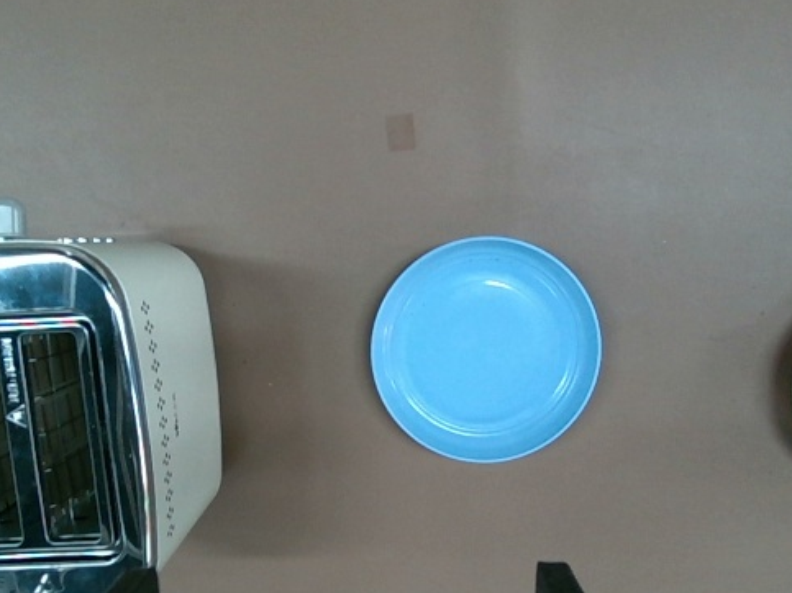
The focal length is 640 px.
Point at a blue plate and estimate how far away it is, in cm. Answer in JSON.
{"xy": [487, 336], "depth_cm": 55.9}
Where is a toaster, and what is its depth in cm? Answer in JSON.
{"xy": [53, 361], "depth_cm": 40.8}
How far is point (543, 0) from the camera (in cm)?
52.1
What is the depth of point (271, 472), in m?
0.588
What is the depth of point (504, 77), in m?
0.531
